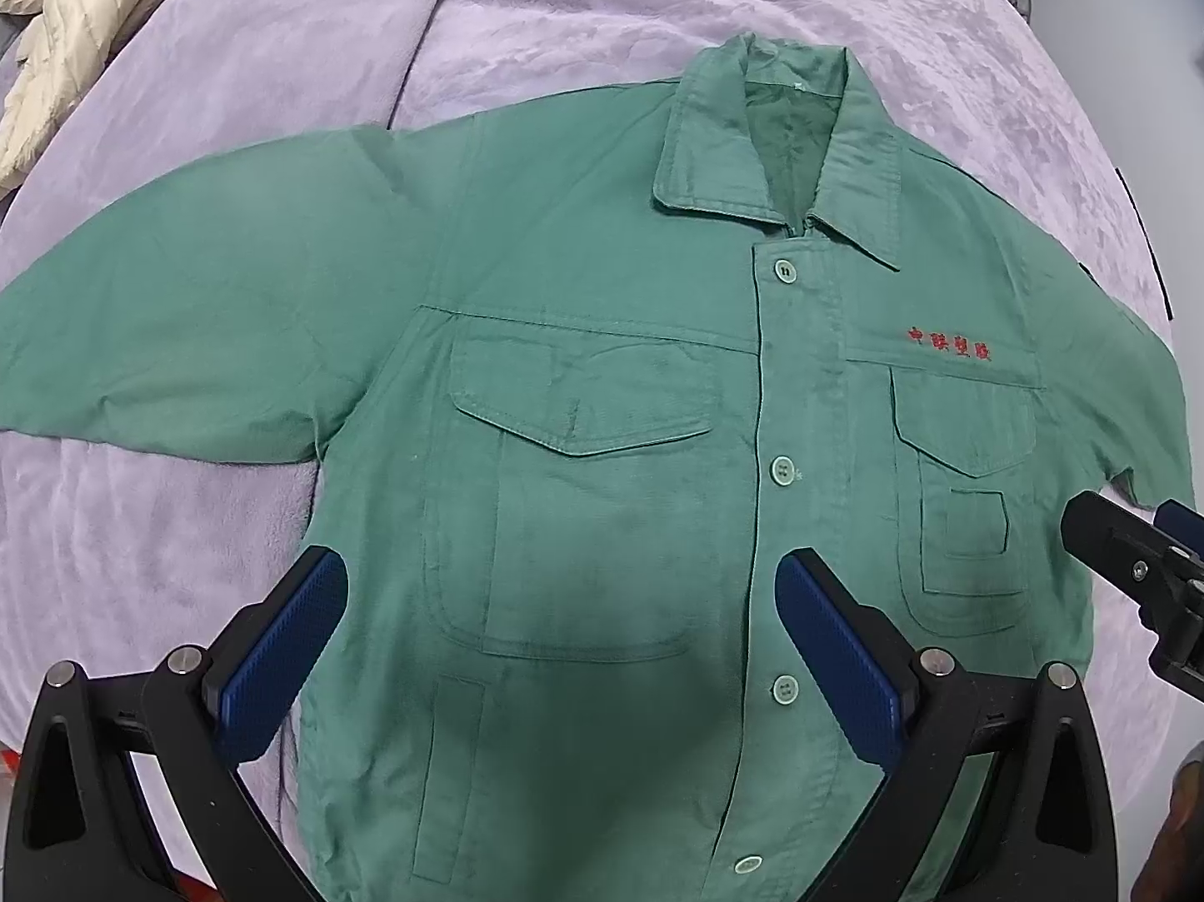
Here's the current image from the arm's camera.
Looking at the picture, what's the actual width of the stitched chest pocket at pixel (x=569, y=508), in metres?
0.128 metres.

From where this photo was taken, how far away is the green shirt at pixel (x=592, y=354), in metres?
0.240 metres.

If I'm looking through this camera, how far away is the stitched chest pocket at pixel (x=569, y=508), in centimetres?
22.2 centimetres.

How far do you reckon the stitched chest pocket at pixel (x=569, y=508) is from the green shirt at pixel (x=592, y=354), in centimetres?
7.2 centimetres.

